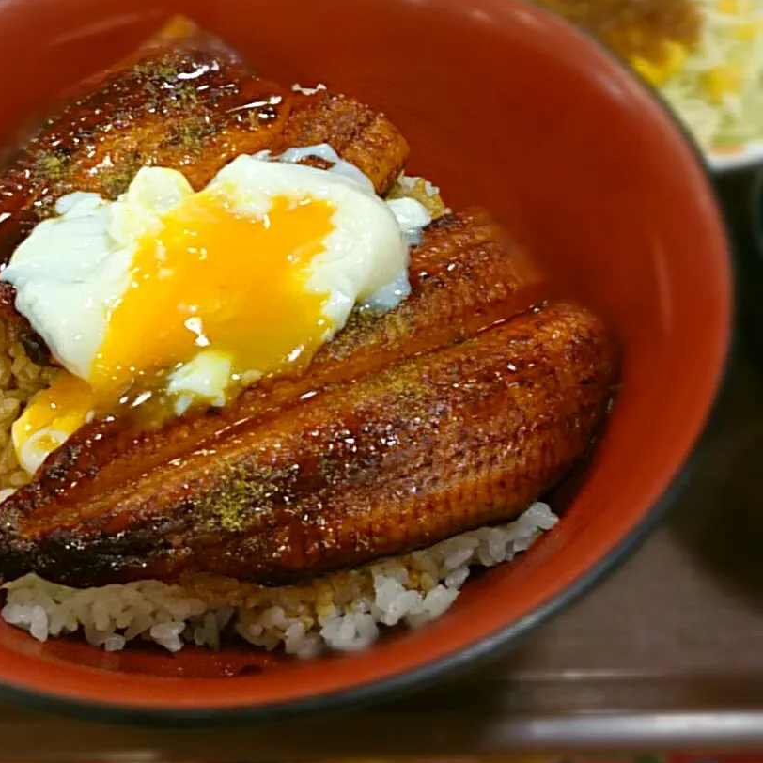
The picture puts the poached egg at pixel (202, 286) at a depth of 27 cm.
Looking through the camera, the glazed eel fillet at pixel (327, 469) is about 26 cm away.
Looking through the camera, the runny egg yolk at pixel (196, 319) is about 27 cm away.
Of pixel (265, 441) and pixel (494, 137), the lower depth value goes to pixel (265, 441).
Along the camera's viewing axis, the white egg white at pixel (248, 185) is 28 cm out.
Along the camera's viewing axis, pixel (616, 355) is 28 cm out.
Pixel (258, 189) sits 28 cm from the camera.
